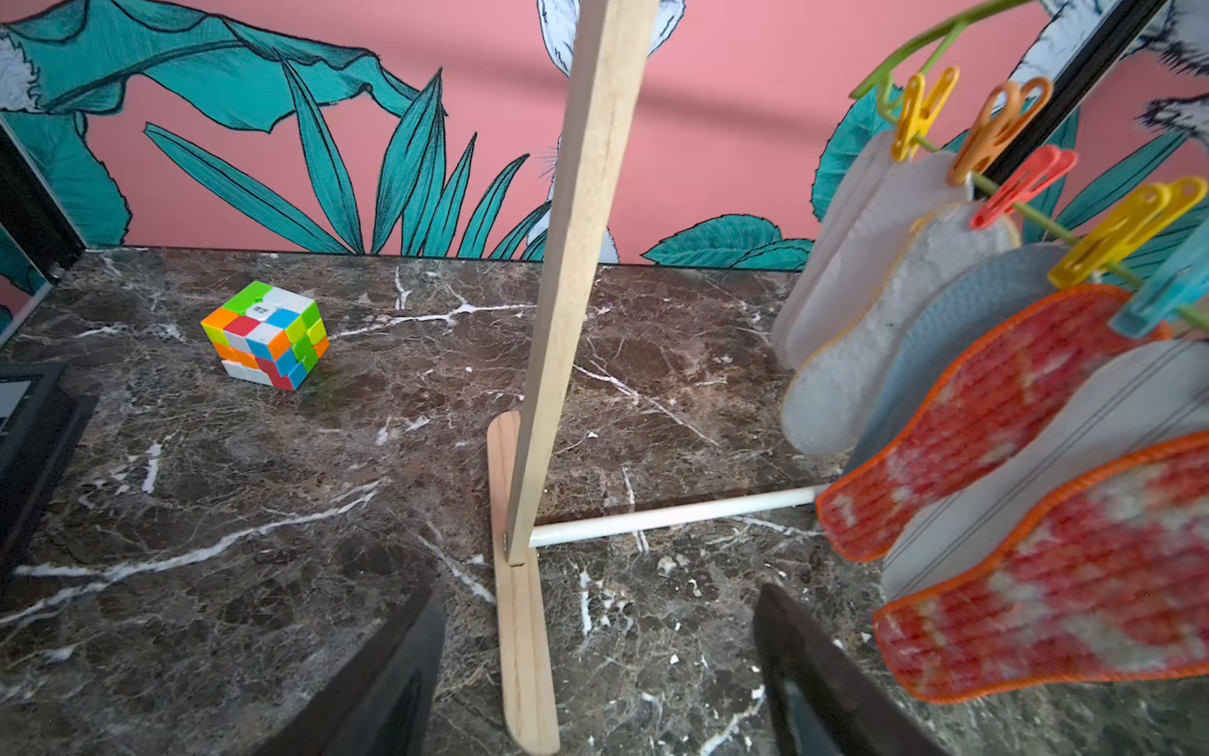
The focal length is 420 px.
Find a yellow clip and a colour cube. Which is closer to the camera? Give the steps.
Yellow clip: pixel (921, 111), depth ≈ 26.4 cm
Colour cube: pixel (266, 332), depth ≈ 32.8 cm
Comparison: 26.4 < 32.8
Closer to the camera: yellow clip
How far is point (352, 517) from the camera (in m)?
0.307
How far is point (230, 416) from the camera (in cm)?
33.6
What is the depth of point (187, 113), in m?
0.390
